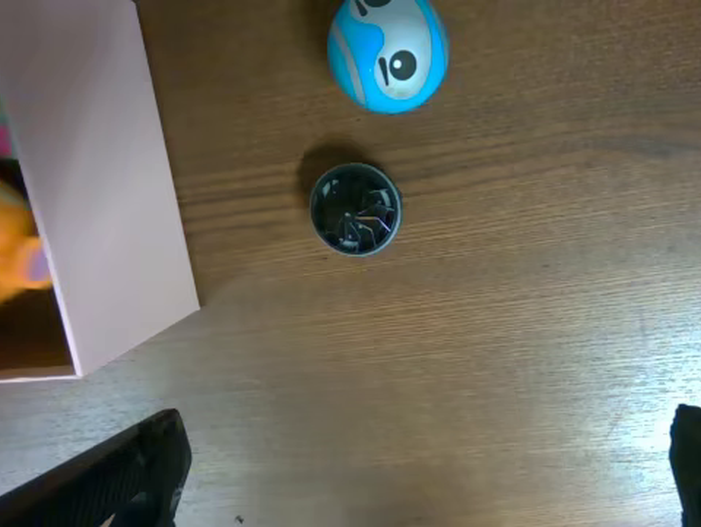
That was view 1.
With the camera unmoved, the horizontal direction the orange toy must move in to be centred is right.
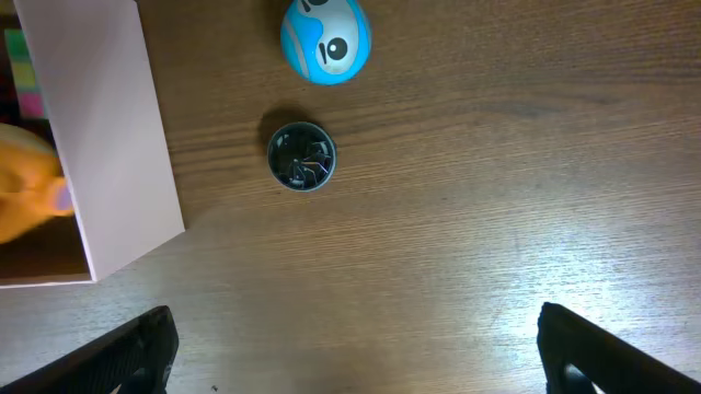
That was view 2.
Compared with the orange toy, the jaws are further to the right in the image.
